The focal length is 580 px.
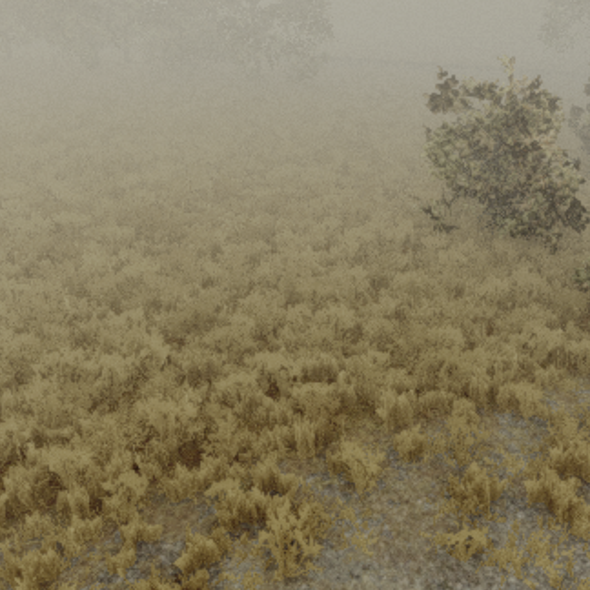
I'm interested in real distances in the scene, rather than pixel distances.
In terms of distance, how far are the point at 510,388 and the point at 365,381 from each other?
6.25ft

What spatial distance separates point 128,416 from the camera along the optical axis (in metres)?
7.54

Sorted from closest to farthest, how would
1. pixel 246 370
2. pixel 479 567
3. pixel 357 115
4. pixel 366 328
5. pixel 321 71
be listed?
pixel 479 567
pixel 246 370
pixel 366 328
pixel 357 115
pixel 321 71

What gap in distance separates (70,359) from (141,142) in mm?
13199

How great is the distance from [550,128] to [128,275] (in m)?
8.41

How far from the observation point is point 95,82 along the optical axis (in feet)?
98.2

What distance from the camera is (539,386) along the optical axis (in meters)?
7.45

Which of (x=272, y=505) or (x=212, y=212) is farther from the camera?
(x=212, y=212)

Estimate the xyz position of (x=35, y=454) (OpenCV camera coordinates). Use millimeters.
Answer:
(-2601, 1636, 6651)

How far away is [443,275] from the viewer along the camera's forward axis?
10460 mm

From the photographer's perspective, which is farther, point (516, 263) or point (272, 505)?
point (516, 263)

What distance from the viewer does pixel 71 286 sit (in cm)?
1047

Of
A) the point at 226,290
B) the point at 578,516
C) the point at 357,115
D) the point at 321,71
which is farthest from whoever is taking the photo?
the point at 321,71

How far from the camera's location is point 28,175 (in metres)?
15.3

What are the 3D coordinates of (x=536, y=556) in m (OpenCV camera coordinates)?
(2.33, 2.50, 5.35)

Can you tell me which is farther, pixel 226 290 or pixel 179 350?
pixel 226 290

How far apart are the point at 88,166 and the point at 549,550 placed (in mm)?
14276

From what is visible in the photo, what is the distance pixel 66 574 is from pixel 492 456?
438 centimetres

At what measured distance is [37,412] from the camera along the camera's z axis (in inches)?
281

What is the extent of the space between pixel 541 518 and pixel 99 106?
2223cm

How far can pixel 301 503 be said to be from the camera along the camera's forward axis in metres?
5.98

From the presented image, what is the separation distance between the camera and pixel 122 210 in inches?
517
